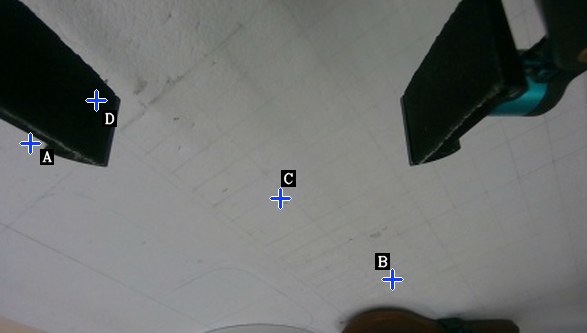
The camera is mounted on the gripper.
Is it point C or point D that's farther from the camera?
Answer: point C
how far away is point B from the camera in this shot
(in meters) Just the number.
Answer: 0.290
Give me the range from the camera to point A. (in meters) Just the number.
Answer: 0.180
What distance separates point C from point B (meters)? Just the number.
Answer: 0.153
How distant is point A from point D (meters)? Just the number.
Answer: 0.147
